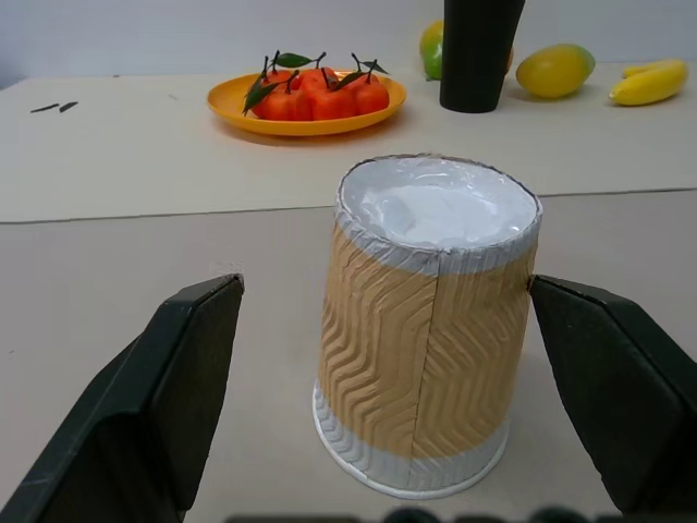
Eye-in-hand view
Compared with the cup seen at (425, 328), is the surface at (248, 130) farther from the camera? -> Yes
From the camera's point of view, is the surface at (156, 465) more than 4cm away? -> Yes
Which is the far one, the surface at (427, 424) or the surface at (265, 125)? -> The surface at (265, 125)
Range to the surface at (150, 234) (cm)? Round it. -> Approx. 24cm
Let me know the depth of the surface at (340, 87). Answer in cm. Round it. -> Approx. 38cm
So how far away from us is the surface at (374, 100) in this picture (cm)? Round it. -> Approx. 39cm
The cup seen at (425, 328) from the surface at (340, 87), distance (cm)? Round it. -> Approx. 32cm
